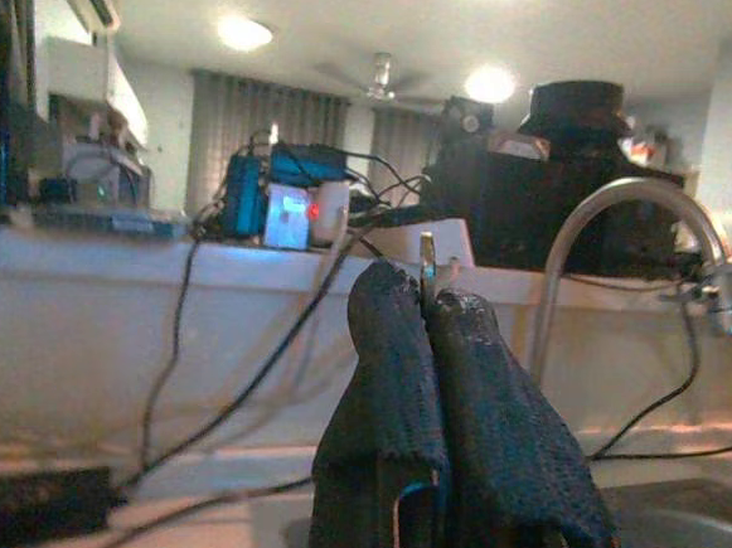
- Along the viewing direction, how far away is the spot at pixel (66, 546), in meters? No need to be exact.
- 0.40 m.
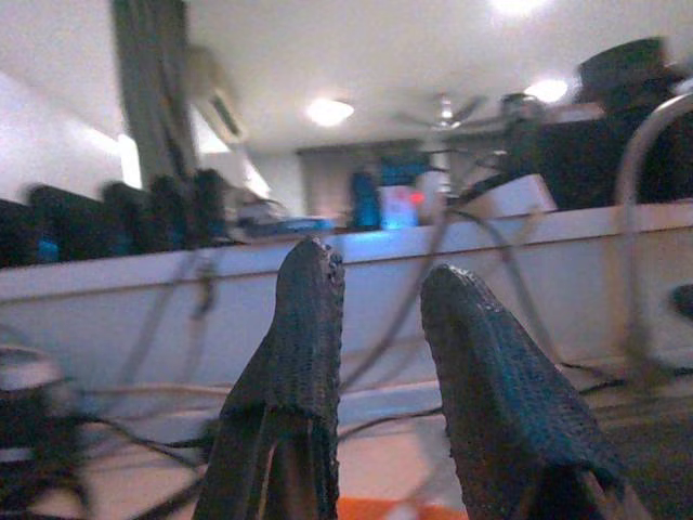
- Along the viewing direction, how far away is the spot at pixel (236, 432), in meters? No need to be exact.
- 0.06 m.
